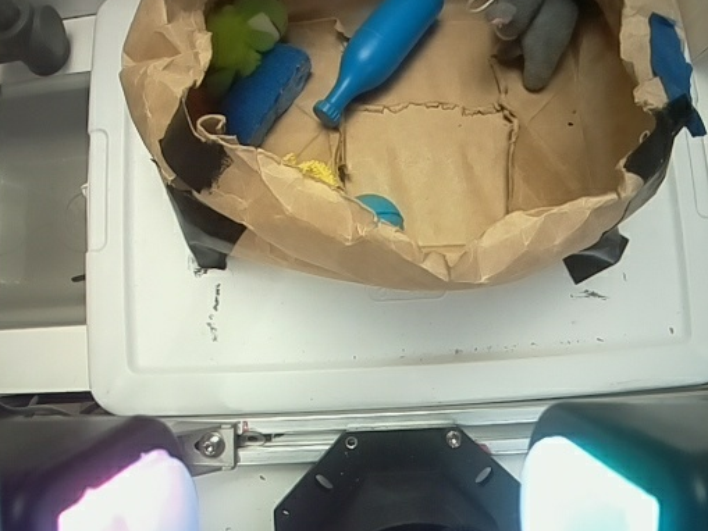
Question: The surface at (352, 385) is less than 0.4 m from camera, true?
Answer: Yes

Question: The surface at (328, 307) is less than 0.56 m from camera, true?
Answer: Yes

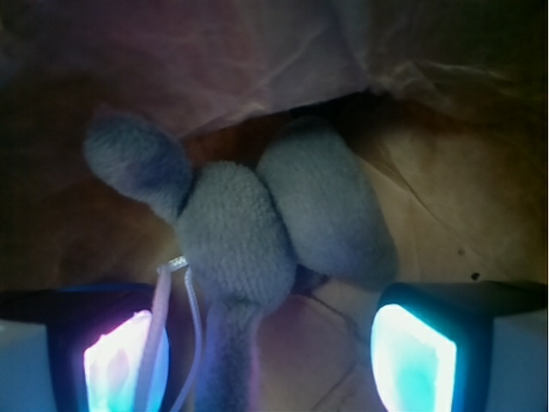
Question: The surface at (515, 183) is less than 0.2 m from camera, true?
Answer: Yes

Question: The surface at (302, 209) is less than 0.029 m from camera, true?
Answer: No

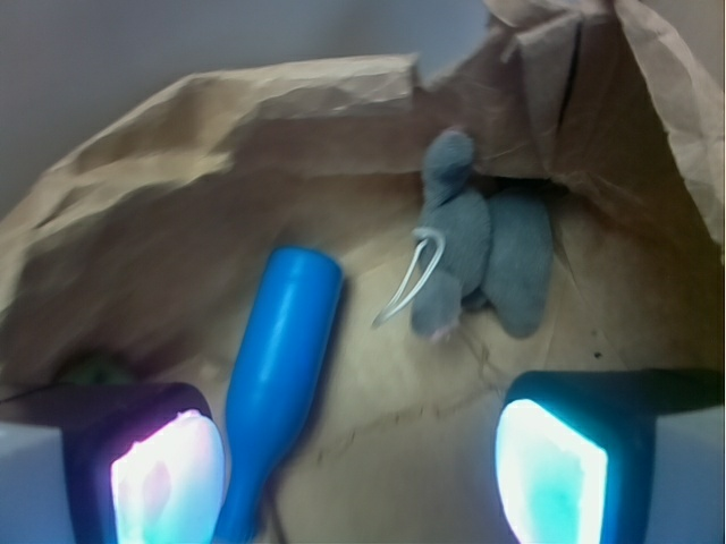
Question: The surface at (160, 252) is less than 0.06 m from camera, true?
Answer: No

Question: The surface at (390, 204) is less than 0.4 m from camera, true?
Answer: Yes

